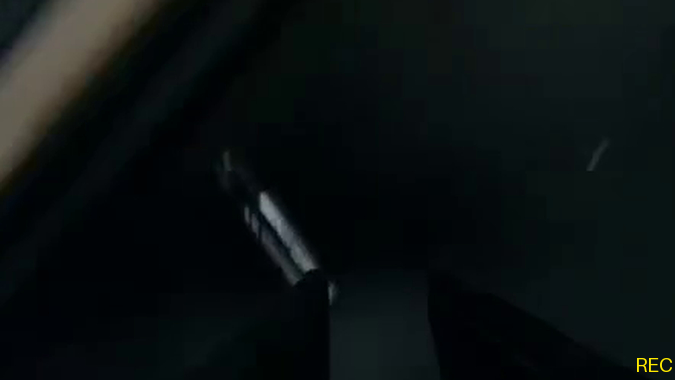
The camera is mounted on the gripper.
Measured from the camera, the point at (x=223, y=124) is 12.0 cm away.
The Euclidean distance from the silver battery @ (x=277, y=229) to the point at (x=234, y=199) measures 1.3 cm.
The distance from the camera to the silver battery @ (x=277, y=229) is 12.5 cm.
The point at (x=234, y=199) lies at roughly 12.3 cm from the camera.
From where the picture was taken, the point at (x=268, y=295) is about 12.8 cm away.
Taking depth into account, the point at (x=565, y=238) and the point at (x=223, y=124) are 9.7 cm apart.
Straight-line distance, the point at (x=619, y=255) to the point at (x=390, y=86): 8.0 cm.
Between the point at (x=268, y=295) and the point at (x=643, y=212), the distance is 10.6 cm.
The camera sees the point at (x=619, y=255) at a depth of 13.8 cm.
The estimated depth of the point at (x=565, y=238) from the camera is 13.6 cm.
